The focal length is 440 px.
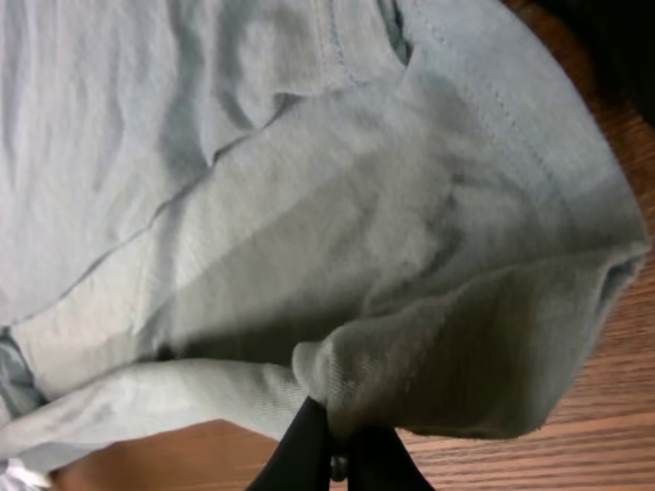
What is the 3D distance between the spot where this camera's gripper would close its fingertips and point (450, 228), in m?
0.07

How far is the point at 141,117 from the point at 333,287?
0.12 metres

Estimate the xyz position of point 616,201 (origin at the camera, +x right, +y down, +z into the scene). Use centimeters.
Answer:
(7.6, -1.2, 11.3)

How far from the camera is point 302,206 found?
6.71 inches

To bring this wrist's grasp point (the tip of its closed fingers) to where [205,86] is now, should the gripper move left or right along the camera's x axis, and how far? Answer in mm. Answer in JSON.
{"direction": "left", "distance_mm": 49}

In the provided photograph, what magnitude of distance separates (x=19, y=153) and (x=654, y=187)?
0.32m

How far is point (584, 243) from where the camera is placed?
121mm

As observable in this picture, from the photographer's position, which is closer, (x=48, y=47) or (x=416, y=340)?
(x=416, y=340)

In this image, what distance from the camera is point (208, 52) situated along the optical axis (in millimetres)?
165

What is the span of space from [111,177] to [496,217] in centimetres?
19.0

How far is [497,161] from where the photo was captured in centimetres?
12.6

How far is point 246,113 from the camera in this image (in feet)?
0.55

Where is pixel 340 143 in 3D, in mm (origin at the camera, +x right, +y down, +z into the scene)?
(5, -35, 151)

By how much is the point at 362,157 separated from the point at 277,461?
0.11 metres

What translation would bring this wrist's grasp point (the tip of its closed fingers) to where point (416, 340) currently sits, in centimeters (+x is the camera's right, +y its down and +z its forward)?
(2.1, -1.0, 1.9)

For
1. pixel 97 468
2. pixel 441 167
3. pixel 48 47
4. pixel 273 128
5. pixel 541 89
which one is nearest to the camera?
pixel 541 89

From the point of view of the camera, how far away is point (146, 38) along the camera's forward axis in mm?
180

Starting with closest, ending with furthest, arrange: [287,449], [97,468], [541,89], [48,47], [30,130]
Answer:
1. [287,449]
2. [541,89]
3. [48,47]
4. [30,130]
5. [97,468]

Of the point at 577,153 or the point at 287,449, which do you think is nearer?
the point at 287,449

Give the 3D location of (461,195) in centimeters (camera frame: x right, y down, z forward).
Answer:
(4.2, -1.5, 13.6)

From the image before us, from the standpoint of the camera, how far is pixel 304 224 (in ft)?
0.57

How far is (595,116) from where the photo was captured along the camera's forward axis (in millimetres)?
109

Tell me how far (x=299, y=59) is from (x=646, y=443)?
0.16 meters

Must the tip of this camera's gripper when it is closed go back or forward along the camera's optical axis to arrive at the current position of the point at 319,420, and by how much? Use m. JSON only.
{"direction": "back", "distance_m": 0.021}

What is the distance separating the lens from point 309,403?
0.08 meters
